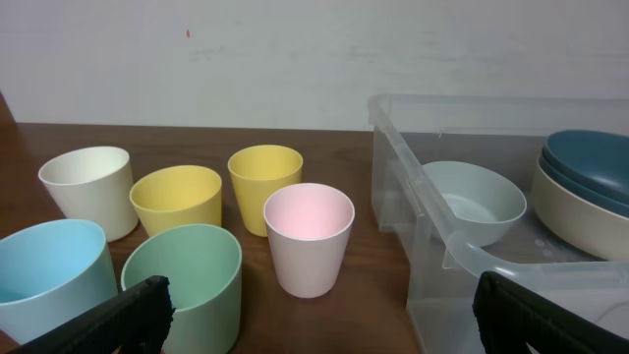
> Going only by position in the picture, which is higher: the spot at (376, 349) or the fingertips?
the fingertips
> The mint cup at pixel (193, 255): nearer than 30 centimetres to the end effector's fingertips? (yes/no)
yes
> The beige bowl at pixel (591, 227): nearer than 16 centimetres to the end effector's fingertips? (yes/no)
no
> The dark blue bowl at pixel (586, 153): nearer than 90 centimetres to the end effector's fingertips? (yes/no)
yes
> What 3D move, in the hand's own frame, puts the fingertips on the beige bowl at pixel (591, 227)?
right: 26.6 centimetres, down: 10.5 centimetres, forward: 18.3 centimetres
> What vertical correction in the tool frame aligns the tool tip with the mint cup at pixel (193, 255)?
down: 9.4 centimetres
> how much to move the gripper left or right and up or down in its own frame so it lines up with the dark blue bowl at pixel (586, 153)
right: 28.2 centimetres, down: 5.1 centimetres
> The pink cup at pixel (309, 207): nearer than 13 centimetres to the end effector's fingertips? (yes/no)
no
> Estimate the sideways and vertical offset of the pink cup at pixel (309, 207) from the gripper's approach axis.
left: 0.7 centimetres, down: 8.7 centimetres
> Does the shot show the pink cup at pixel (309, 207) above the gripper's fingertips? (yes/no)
yes
